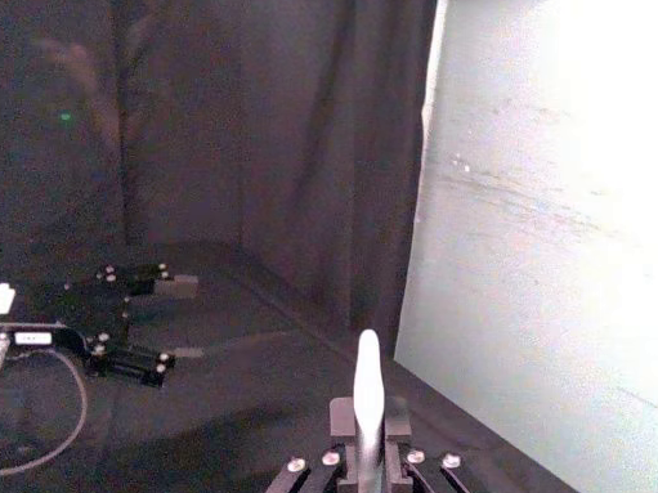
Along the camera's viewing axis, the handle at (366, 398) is 15.0 centimetres out.
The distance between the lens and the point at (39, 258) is 75.8 centimetres.
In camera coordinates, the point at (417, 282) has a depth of 95.7 centimetres.
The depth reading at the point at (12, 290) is 36.2 centimetres.
